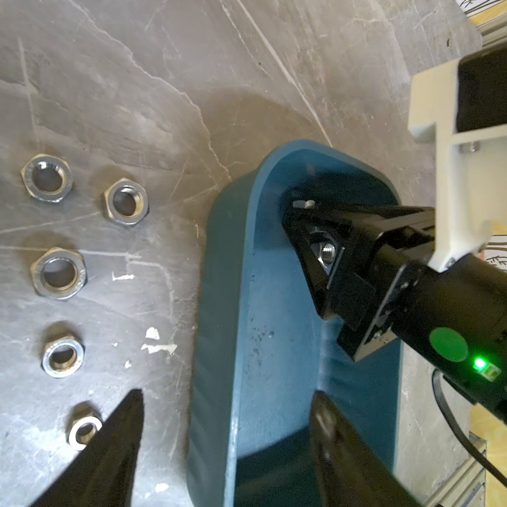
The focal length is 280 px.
**Question:** Once the photo is flipped top to bottom, which side of the frame holds the small nut seen at 125,196, left or right?
**Answer:** left

**Question:** Would the hex nut seen at 58,368 survive a crop that discards the left half of the image?
**Answer:** no

**Question:** Which answer, left or right, is the true side of the gripper where the small nut seen at 125,196 sits in the camera view?
**Answer:** left

